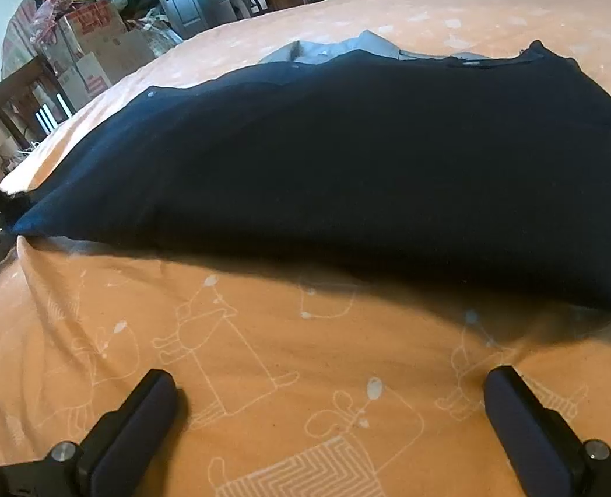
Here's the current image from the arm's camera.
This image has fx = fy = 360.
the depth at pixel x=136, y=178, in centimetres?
Estimated at 18.9 cm.
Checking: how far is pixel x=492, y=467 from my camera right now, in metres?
Approximately 0.071 m.
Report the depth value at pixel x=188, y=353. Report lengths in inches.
Somewhere near 4.9 in.
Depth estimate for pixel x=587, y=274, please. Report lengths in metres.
Depth: 0.084 m.
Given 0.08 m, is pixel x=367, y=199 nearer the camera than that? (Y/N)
N.
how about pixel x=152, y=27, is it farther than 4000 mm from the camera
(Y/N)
N.
